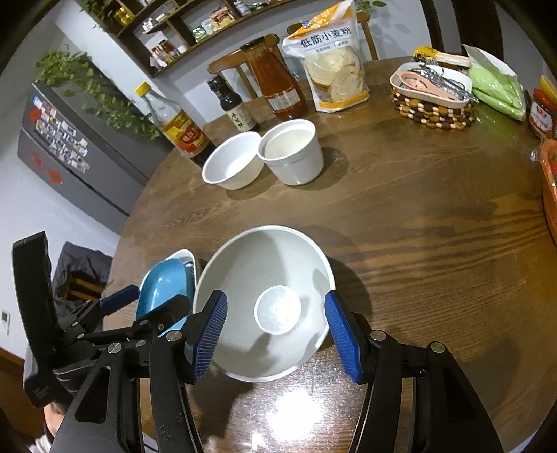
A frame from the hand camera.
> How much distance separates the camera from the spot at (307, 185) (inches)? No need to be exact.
around 11 inches
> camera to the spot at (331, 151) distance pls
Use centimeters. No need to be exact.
around 29 centimeters
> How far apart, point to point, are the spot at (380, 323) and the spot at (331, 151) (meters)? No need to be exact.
around 0.24 meters
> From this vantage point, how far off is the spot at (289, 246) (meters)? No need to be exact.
around 0.20 meters
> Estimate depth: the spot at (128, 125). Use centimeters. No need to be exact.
around 95 centimeters
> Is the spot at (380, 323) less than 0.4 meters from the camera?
yes
